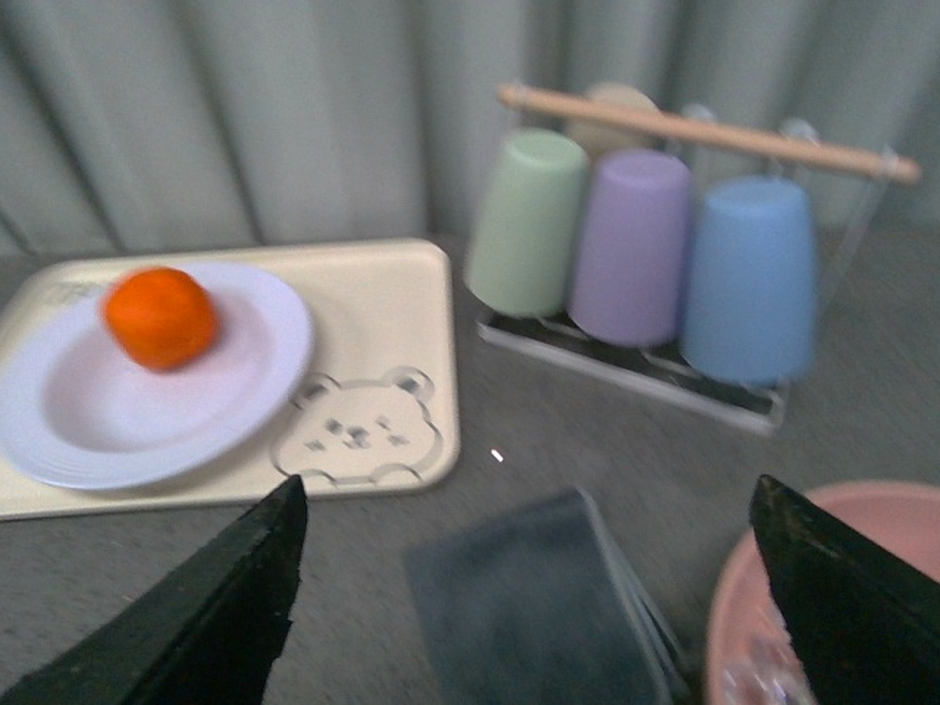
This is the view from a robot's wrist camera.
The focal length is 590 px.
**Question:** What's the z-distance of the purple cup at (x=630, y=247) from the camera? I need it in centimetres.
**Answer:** 35.2 centimetres.

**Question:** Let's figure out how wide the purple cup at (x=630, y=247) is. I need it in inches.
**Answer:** 2.6 inches.

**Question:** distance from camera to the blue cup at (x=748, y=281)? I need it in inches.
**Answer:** 12.9 inches.

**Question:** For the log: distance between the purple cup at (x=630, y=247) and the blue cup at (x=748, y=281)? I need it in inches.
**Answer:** 2.7 inches.

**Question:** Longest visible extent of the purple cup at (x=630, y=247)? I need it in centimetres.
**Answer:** 12.2 centimetres.

